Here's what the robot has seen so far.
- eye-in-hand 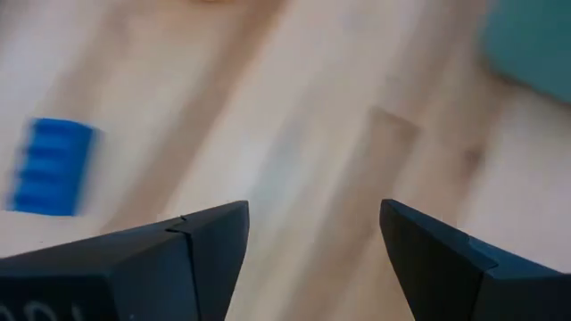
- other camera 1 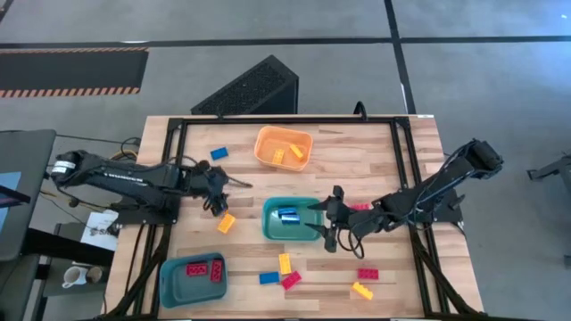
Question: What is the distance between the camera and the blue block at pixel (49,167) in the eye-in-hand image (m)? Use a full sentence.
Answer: The estimated depth of the blue block at pixel (49,167) in the eye-in-hand image from the camera is 0.194 m.

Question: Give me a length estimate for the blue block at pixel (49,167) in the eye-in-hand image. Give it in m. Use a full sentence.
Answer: The estimate for the length of the blue block at pixel (49,167) in the eye-in-hand image is 0.066 m.

